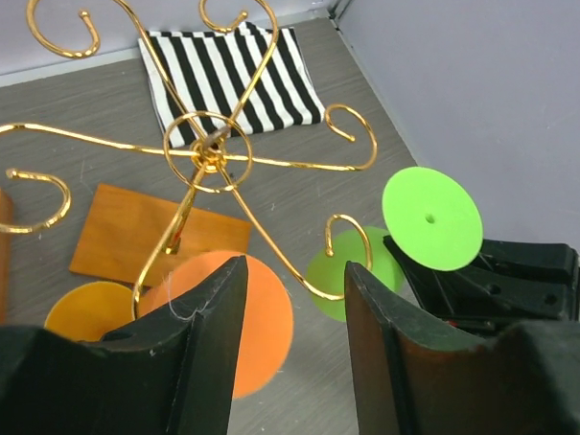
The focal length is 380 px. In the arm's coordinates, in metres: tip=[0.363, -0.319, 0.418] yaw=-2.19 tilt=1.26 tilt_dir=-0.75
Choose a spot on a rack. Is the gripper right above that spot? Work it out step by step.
Rack: at (206, 149)
Where the gripper would land: (182, 330)
Offset right in the image ≈ -0.029 m, after correcting for the viewing angle (in raw pixels, the point is right of the landing spot)
Offset up in the image ≈ 0.090 m
Image right, in the arm's axes = (cos(yaw), sin(yaw)) = (cos(-2.19), sin(-2.19)) = (-0.580, -0.814)
Image up, in the arm's axes = (-sin(yaw), cos(yaw)) = (0.814, -0.580)
Move = offset right × image right + offset up × image up = -0.029 × (-0.580, -0.814) + 0.090 × (0.814, -0.580) = (0.090, -0.029) m
New position = tip + move = (0.363, -0.319) + (0.090, -0.029) = (0.453, -0.348) m
Distance to move = √(0.090² + (-0.029)²) = 0.095 m
Lined up (within 0.02 m)? 0.095 ≥ 0.02, so no
